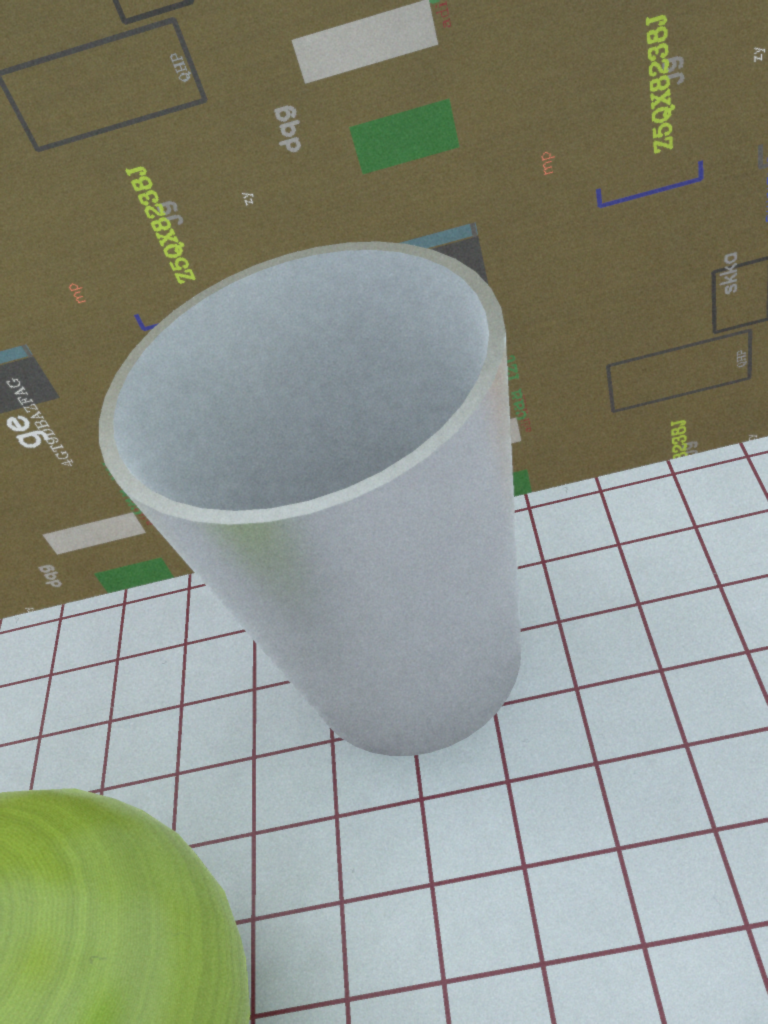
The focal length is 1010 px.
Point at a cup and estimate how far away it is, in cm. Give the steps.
Position in the image: (320, 418)
Edges: (216, 284), (520, 635)
Span in the image = √((520 - 216)² + (635 - 284)²) = 464 px
Physical span ≈ 10.8 cm
Distance from the camera = focal length × physical span / span in the image = 1010 × 10.8 / 464 = 23.5 cm
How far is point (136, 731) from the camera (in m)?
0.270
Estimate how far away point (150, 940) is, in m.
0.166
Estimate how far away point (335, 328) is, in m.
0.229
